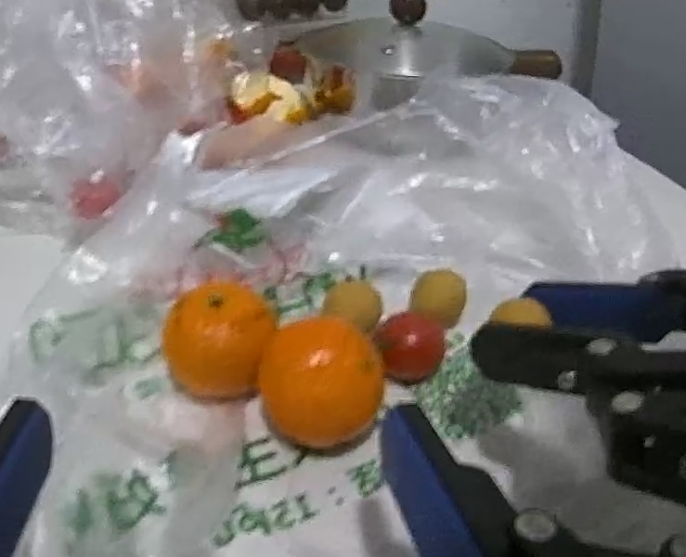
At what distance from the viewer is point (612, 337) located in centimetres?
14.1

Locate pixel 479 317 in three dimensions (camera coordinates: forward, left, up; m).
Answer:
(0.261, -0.064, -0.018)

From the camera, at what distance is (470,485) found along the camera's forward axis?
0.301ft

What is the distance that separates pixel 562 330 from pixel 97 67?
0.901 ft

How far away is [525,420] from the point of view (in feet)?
0.705

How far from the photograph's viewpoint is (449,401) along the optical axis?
22.3cm

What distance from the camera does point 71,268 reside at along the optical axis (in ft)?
0.753

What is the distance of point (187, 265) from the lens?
0.800 feet

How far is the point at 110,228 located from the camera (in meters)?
0.238

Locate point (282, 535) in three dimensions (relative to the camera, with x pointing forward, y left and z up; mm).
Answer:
(170, 16, -83)

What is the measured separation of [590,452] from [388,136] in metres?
0.163

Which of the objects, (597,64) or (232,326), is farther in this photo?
(597,64)

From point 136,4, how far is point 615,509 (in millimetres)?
357

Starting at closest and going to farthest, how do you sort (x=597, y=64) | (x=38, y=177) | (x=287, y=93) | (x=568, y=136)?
(x=568, y=136)
(x=38, y=177)
(x=287, y=93)
(x=597, y=64)

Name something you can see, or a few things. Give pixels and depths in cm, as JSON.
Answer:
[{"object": "metal pot lid", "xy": [410, 53], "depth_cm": 40.0}, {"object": "oranges", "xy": [321, 379], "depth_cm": 18.0}]

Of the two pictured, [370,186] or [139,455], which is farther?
[370,186]

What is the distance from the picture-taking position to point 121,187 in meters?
0.302

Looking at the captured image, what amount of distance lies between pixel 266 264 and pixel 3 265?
155 millimetres
